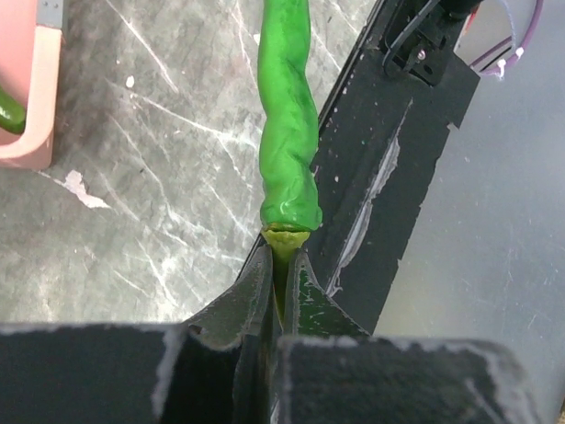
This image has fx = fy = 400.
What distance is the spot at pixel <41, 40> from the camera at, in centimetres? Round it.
19 centimetres
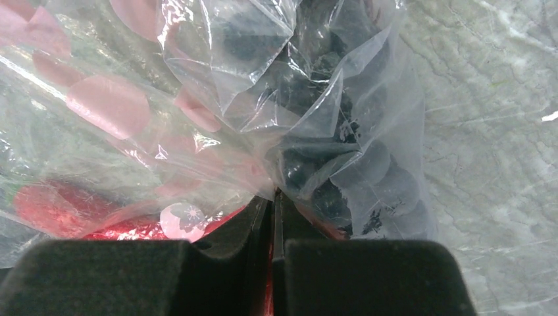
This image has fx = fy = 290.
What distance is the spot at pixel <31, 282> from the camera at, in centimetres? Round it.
3 centimetres
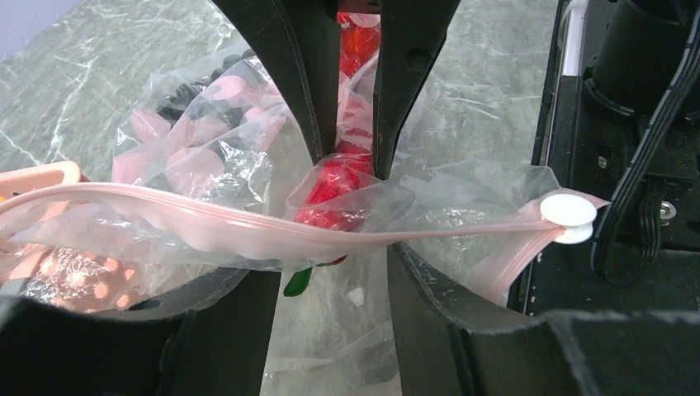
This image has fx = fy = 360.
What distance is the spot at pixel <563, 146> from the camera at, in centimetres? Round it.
21 centimetres
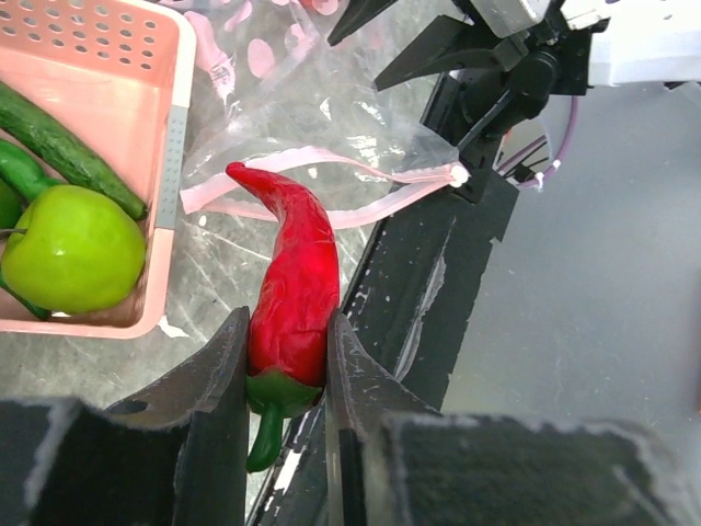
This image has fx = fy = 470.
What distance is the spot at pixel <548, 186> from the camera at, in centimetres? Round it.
54 centimetres
